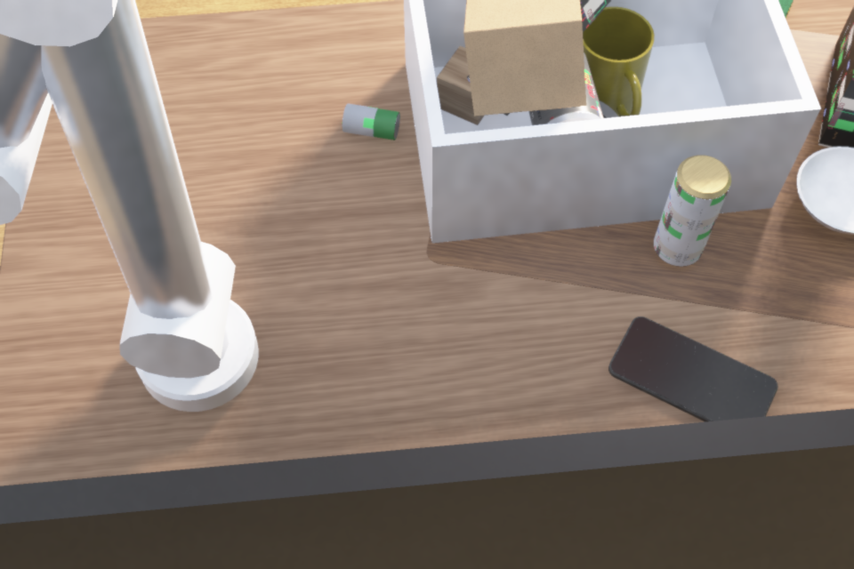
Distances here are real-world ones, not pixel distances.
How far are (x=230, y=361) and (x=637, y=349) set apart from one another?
409 mm

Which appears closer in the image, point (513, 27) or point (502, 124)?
point (513, 27)

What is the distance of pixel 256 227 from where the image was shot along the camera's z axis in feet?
3.845

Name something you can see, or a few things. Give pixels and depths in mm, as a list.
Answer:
- battery [371, 122]: 1208 mm
- can [691, 210]: 1051 mm

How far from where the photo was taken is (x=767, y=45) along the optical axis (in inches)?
43.88

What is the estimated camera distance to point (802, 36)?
4.301 feet

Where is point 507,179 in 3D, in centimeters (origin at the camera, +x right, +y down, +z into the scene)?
(8.1, -10.6, 107.4)

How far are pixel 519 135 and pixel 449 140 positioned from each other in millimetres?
67

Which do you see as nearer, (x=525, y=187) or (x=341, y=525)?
(x=341, y=525)

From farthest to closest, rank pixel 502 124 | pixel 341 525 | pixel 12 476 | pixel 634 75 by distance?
pixel 502 124
pixel 634 75
pixel 12 476
pixel 341 525

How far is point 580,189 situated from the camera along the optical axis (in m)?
1.106

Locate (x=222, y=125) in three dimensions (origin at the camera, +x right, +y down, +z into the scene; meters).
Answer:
(-0.238, -0.185, 1.243)

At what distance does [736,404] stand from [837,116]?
0.361m

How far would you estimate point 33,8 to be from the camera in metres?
0.597

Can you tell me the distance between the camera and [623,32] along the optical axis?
1.219 m

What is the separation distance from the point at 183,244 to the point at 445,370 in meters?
0.329

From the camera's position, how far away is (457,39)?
124.6 cm

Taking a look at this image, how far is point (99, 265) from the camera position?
3.765 ft
